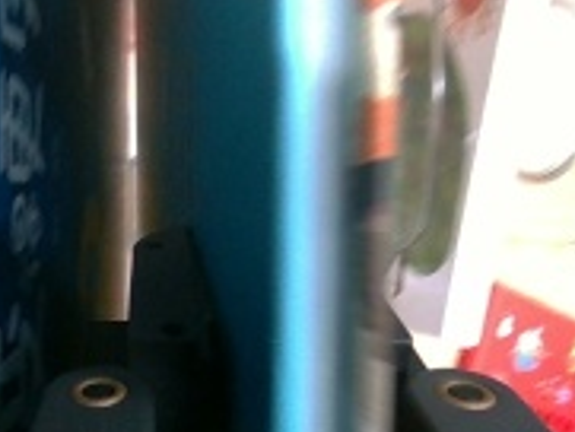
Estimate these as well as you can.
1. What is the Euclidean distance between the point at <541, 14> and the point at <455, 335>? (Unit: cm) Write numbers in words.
Thirteen centimetres
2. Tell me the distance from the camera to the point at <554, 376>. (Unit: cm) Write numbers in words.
Fifty-one centimetres
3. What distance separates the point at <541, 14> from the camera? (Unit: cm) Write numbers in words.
Thirty centimetres
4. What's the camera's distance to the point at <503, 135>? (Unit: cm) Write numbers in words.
Twenty-nine centimetres
